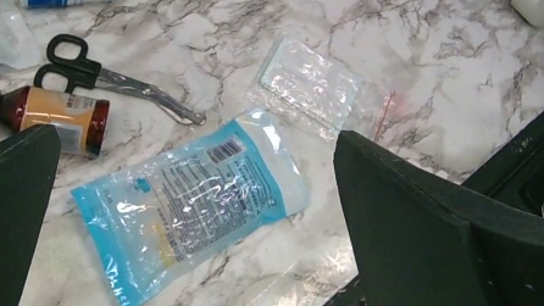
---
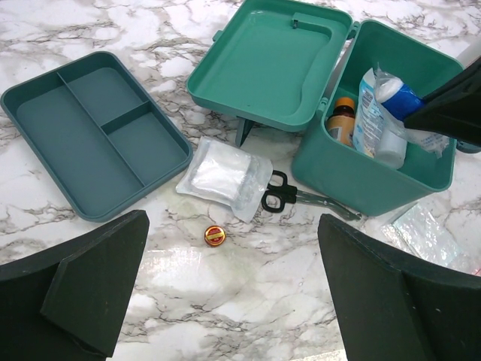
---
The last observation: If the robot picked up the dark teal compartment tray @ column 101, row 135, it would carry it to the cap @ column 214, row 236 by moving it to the right in the frame.
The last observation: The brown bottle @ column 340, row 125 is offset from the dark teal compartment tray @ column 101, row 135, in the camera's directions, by 13 in to the right, 1 in up and 0 in forward.
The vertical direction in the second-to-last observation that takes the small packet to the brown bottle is up.
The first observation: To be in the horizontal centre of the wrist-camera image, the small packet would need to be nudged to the right.
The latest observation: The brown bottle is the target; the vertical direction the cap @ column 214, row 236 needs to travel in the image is up.
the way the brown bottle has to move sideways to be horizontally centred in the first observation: right.
